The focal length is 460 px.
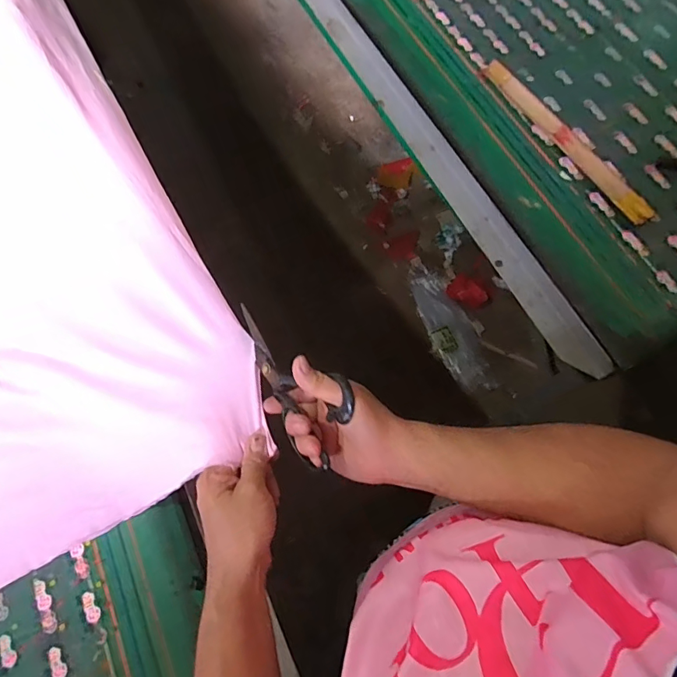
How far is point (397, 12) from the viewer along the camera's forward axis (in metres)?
0.828

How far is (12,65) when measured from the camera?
0.787 metres

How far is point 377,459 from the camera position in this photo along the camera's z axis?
17.43 inches

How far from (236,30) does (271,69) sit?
21.4 cm

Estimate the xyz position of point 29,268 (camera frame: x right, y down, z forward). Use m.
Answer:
(-0.455, -0.103, 0.681)

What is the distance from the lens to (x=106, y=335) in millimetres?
600

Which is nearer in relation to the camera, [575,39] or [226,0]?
[575,39]

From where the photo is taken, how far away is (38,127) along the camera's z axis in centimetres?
74.2

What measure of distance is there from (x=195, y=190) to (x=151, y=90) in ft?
1.516

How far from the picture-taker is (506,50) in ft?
2.567

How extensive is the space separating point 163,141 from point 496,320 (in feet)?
4.726

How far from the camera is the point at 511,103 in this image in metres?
0.749

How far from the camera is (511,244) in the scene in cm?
67.0

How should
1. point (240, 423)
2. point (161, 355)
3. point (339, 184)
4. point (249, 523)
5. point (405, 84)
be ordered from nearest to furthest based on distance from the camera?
1. point (249, 523)
2. point (240, 423)
3. point (161, 355)
4. point (405, 84)
5. point (339, 184)

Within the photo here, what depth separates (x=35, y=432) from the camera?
60.4 cm

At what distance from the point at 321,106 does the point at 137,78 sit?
736 mm

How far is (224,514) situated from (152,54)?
205.0 cm

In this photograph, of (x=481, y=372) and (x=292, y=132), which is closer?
(x=481, y=372)

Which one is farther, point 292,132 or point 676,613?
point 292,132

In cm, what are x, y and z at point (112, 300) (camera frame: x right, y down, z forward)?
(-29.7, -4.9, 60.7)

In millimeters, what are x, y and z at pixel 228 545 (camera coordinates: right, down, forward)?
(-98, 186, 413)

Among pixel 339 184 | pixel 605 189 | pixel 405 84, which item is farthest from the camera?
pixel 339 184

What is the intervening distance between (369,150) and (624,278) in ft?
4.545
